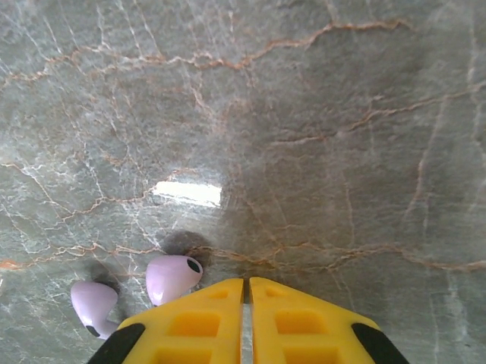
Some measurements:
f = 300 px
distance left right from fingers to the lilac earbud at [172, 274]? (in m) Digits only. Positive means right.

-0.022

